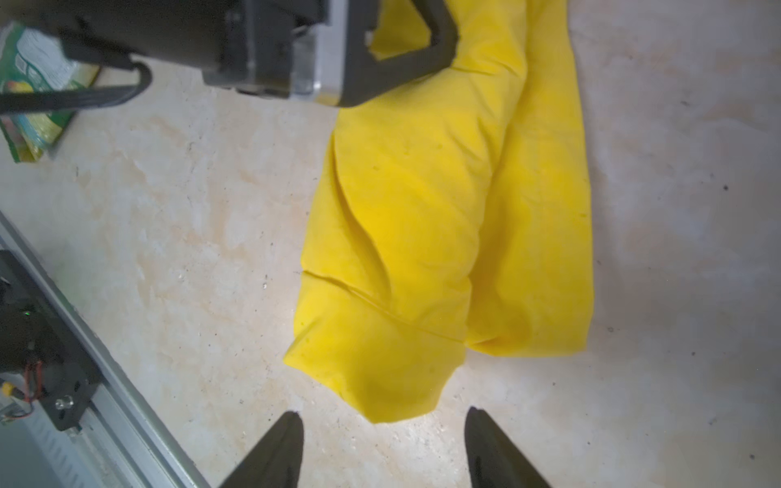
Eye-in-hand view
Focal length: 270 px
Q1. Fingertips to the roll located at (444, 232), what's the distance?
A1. about 6.8 centimetres

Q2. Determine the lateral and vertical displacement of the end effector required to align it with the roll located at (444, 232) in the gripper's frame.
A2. right by 2.0 centimetres and up by 4.2 centimetres

